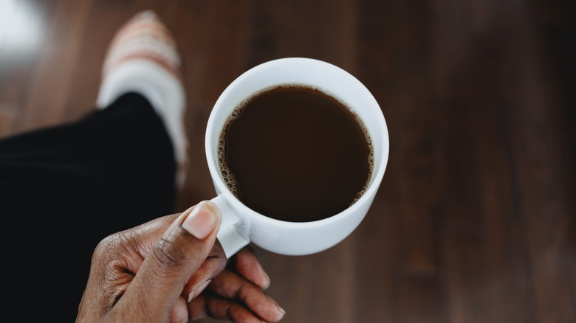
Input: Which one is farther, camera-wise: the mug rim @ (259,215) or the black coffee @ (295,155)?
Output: black coffee
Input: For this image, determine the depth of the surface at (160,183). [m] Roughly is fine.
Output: 0.40
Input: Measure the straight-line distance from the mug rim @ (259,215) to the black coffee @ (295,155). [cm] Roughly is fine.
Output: 6
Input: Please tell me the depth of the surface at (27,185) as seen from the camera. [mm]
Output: 338
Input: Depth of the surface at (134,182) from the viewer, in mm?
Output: 374
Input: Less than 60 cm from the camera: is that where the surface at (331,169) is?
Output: Yes.
